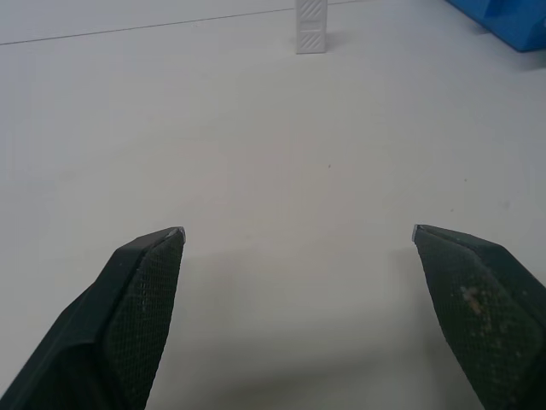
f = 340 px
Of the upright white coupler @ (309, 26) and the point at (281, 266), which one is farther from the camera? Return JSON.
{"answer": "upright white coupler @ (309, 26)"}

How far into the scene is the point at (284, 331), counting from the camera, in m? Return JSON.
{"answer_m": 0.101}

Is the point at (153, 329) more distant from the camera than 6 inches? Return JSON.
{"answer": false}

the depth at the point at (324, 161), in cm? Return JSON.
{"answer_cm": 15.2}

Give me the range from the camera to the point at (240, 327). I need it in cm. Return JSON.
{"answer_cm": 10.0}

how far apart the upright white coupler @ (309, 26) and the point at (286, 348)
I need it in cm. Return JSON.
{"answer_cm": 19.4}

